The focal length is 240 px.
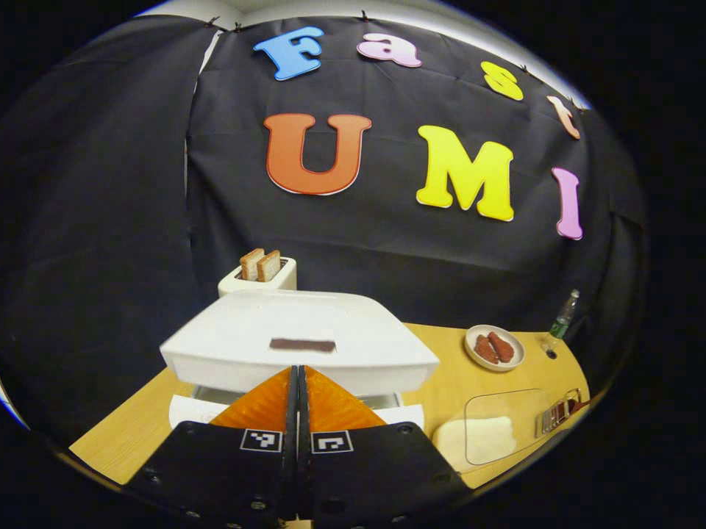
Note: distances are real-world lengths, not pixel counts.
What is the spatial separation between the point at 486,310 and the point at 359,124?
759mm

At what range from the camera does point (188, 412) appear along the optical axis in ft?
0.35

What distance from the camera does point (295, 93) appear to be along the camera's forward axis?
500 millimetres

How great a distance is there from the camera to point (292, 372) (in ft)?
0.43

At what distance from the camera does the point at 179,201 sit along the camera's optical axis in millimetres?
530

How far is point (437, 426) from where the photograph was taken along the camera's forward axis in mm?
282

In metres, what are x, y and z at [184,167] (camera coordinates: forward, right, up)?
(0.511, -0.486, 0.341)

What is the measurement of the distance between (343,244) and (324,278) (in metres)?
0.13

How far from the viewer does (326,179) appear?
1.954 feet

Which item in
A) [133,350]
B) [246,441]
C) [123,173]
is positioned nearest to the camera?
[246,441]

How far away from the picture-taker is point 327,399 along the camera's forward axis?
0.340 feet

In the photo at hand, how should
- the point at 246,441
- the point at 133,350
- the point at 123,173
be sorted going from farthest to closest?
1. the point at 133,350
2. the point at 123,173
3. the point at 246,441

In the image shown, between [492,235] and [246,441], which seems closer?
[246,441]

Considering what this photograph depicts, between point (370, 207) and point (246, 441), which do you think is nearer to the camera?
point (246, 441)

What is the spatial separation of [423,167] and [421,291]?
0.41 meters

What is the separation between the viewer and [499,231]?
0.62 meters

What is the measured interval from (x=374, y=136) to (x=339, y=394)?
0.67m

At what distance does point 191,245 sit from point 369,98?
0.76 metres

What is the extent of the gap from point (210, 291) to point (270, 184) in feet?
1.46

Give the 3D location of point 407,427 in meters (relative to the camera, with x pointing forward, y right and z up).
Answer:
(0.073, 0.027, -0.075)

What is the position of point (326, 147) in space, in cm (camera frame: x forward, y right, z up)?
(56.9, -5.9, 36.6)

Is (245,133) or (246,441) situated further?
(245,133)

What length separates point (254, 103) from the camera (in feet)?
1.63
